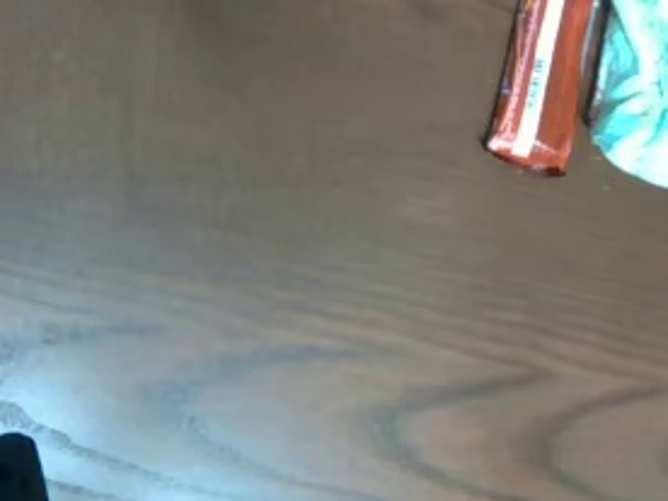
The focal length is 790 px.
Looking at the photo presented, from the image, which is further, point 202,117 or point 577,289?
point 577,289

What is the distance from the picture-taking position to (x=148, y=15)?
38.8 centimetres

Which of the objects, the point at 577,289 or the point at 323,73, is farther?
the point at 577,289

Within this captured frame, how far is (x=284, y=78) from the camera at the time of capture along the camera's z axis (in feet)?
1.33

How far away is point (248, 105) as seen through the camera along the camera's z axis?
1.317 feet

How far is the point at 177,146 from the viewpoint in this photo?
396 millimetres

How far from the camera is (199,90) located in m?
0.40

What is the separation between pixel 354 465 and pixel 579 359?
0.14 meters

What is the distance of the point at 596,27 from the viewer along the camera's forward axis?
0.44 m

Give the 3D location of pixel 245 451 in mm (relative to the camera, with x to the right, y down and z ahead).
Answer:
(-44, 102, 414)

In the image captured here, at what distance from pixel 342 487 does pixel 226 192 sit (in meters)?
0.17

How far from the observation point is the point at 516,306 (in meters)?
0.44

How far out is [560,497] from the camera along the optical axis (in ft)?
1.50

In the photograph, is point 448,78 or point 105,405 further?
point 448,78

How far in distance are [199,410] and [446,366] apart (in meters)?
0.13

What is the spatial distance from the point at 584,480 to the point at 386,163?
0.22 m

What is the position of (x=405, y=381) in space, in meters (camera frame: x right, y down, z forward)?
(0.040, 0.070, 0.430)

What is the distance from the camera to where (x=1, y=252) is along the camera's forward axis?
0.38m

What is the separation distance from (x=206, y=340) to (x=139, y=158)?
0.314ft

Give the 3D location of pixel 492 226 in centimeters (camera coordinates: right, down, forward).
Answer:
(8.9, -1.4, 43.5)

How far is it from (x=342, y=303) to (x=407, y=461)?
0.10m
